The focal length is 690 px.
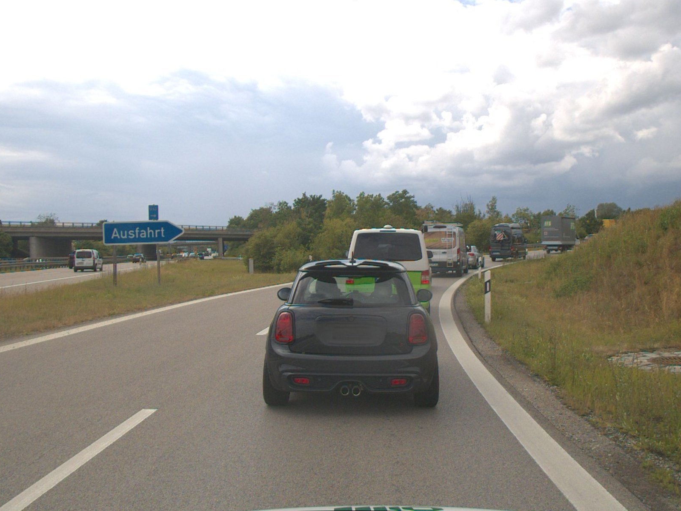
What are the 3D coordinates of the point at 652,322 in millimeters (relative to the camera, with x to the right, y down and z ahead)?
(6249, 1282, 13677)

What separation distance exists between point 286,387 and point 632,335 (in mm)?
8111

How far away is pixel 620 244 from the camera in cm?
2392

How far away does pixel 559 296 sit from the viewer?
22367 millimetres

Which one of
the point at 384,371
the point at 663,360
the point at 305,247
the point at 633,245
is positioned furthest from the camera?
the point at 305,247

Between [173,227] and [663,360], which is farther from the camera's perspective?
[173,227]

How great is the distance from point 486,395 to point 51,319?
11489mm

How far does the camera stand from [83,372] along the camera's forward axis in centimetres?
875

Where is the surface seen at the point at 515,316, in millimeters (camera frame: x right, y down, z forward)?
(3959, 1321, 15516)

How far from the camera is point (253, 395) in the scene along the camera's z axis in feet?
22.3

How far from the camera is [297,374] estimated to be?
6.37 m

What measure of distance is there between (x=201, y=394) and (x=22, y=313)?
11.5 meters

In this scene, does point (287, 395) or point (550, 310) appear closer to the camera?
point (287, 395)

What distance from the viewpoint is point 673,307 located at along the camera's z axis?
1359 centimetres

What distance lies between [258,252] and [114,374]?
5462 cm

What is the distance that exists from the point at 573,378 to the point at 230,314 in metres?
9.76

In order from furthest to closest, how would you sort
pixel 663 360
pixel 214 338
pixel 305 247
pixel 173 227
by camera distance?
pixel 305 247, pixel 173 227, pixel 214 338, pixel 663 360

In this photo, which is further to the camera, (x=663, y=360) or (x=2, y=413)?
(x=663, y=360)

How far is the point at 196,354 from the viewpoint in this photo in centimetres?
1021

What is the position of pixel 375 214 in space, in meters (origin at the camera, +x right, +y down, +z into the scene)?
(3.90, -4.43, 77.39)

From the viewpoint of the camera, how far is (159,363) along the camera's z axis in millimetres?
9505

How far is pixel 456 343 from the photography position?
11.4m

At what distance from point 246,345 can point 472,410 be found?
5.28 m
